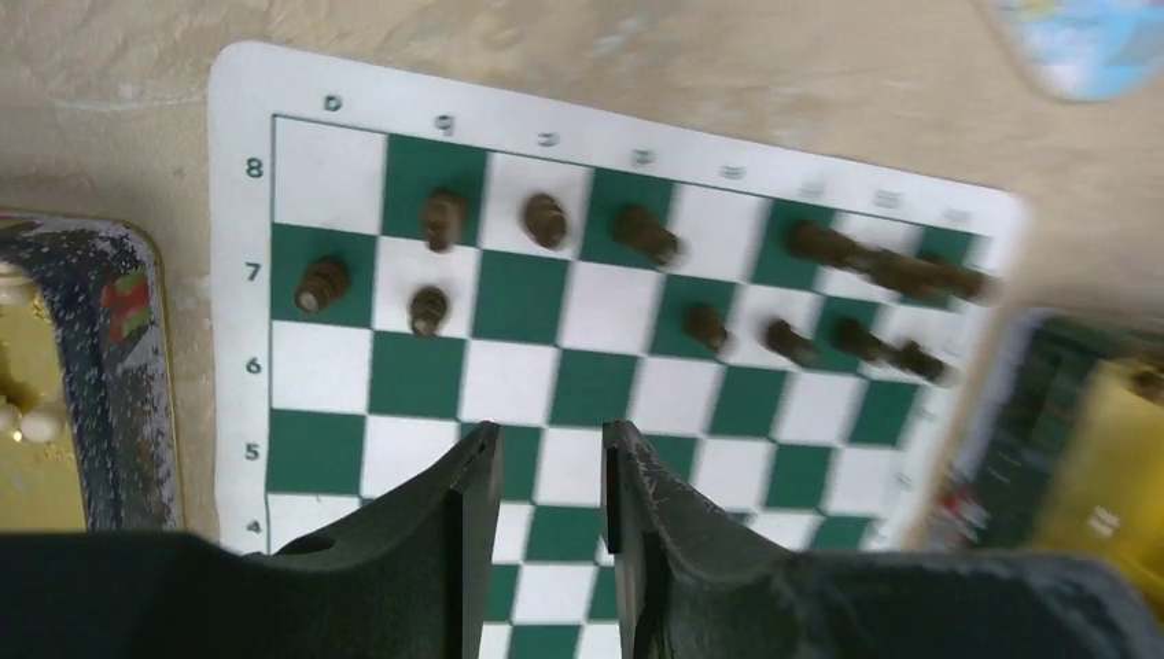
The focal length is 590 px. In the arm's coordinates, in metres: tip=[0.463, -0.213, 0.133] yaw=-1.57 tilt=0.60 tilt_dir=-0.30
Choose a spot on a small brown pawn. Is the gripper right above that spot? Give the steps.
Small brown pawn: pixel (430, 302)
Going straight down, the gripper lands at: (522, 336)
Error right in the image ≈ -0.035 m
Error up in the image ≈ 0.017 m
Image right, in the arm's axes = (cos(yaw), sin(yaw)) = (cos(-1.57), sin(-1.57)) = (0.001, -1.000)
Image up, in the arm's axes = (-sin(yaw), cos(yaw)) = (1.000, 0.001)
Move = error right × image right + error up × image up = -0.035 × (0.001, -1.000) + 0.017 × (1.000, 0.001) = (0.017, 0.035) m
Goal = tip + move = (0.463, -0.213) + (0.017, 0.035) = (0.480, -0.178) m
Distance to move = √(0.017² + 0.035²) = 0.039 m
Lined up (within 0.02 m)? 0.039 ≥ 0.02, so no
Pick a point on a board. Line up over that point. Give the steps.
Board: pixel (563, 353)
Going straight down, the gripper lands at: (522, 336)
Error right in the image ≈ 0.017 m
Error up in the image ≈ -0.008 m
Image right, in the arm's axes = (cos(yaw), sin(yaw)) = (cos(-1.57), sin(-1.57)) = (0.001, -1.000)
Image up, in the arm's axes = (-sin(yaw), cos(yaw)) = (1.000, 0.001)
Move = error right × image right + error up × image up = 0.017 × (0.001, -1.000) + (-0.008) × (1.000, 0.001) = (-0.008, -0.017) m
Goal = tip + move = (0.463, -0.213) + (-0.008, -0.017) = (0.455, -0.230) m
Distance to move = √((-0.008)² + (-0.017)²) = 0.019 m
Lined up to begin with (within 0.02 m)? 0.019 < 0.02, so yes
